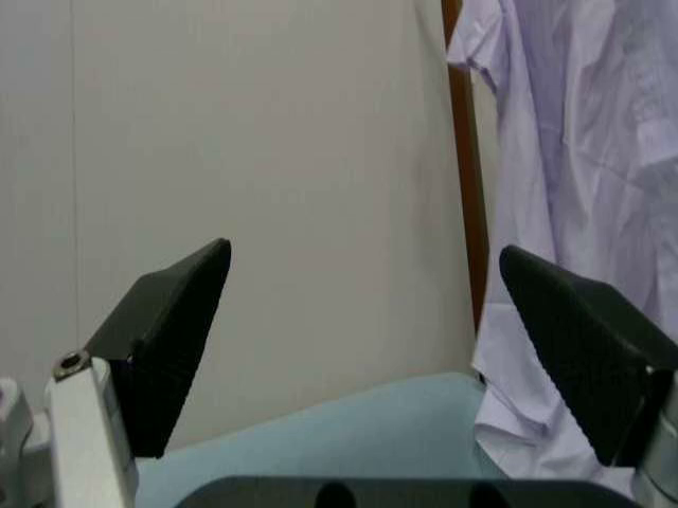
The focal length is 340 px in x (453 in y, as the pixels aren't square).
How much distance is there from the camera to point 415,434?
56.6cm

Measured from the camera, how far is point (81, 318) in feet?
1.36

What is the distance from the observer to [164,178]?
0.49m

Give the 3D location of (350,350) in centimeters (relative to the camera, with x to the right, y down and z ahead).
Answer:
(2.6, 13.2, 63.0)

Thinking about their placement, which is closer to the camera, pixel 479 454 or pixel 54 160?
pixel 54 160

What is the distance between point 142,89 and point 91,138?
3.37 inches

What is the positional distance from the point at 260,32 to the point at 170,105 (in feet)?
0.63

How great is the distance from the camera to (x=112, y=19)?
0.47m

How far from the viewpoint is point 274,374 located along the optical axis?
21.60 inches

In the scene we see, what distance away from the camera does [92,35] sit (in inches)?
17.88

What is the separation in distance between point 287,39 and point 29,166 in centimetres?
41.4

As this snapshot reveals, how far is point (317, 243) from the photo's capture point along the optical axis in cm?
61.7

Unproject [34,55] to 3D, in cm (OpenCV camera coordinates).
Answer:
(-36.8, -18.3, 41.7)

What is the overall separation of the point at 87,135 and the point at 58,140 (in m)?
0.03

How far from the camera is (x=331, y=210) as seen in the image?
2.105ft

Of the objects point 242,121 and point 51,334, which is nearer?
point 51,334

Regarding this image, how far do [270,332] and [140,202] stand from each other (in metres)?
0.23

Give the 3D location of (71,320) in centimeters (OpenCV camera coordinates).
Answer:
(-31.8, 5.9, 41.0)

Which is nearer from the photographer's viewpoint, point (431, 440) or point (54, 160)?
point (54, 160)

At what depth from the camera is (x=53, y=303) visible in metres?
0.40

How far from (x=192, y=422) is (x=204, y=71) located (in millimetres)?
396
